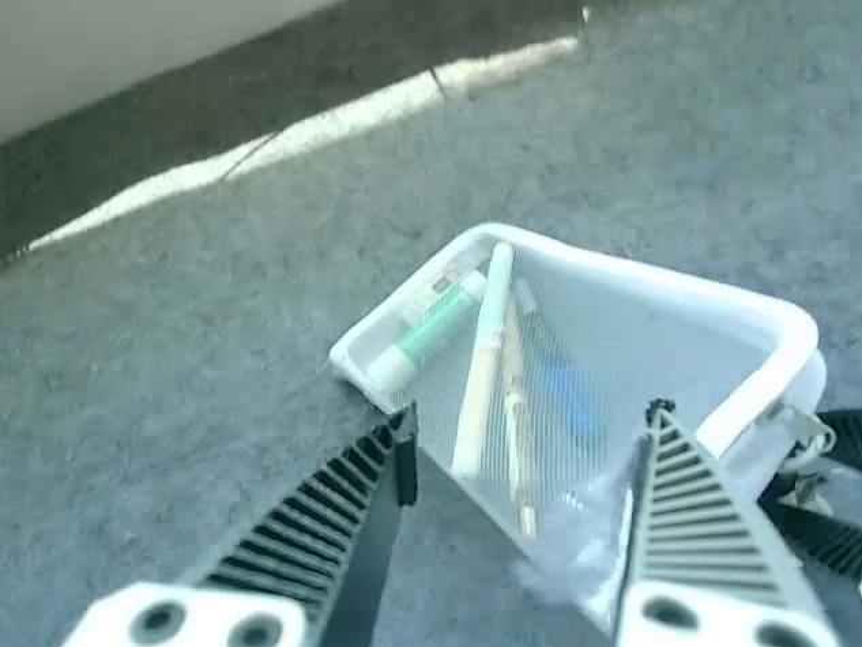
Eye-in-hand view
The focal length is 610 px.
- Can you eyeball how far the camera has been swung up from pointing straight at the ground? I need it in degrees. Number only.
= 24
